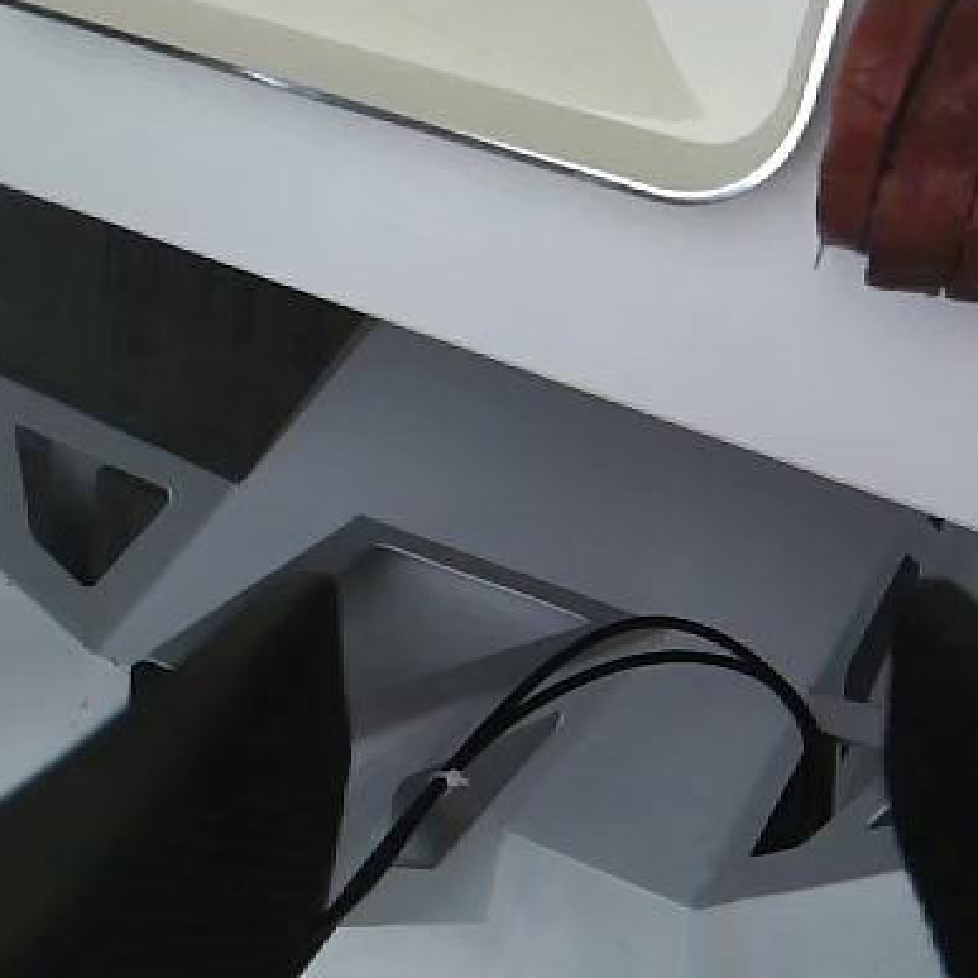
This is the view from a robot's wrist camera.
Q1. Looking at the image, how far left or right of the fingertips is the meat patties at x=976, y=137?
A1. right 64mm

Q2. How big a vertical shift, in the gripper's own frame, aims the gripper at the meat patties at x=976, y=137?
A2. up 26mm

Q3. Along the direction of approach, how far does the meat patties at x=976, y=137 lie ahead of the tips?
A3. 117mm

